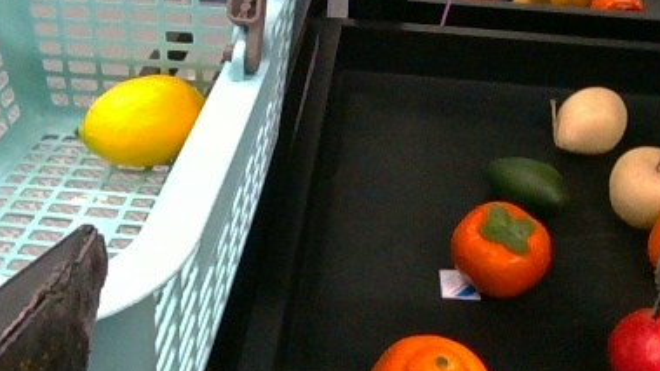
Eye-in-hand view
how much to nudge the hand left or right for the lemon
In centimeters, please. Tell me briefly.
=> Maybe 13.1 cm left.
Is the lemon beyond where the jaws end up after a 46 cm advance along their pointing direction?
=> no
